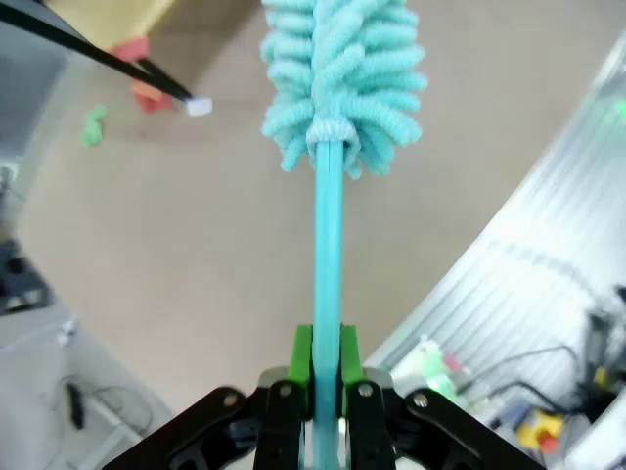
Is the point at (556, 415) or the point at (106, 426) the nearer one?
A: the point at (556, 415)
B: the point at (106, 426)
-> A: the point at (556, 415)
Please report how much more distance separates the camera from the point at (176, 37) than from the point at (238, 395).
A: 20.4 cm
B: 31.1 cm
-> B: 31.1 cm
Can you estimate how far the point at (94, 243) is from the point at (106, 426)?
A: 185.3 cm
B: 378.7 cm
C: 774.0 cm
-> A: 185.3 cm
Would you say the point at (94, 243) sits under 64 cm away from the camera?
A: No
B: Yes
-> B: Yes
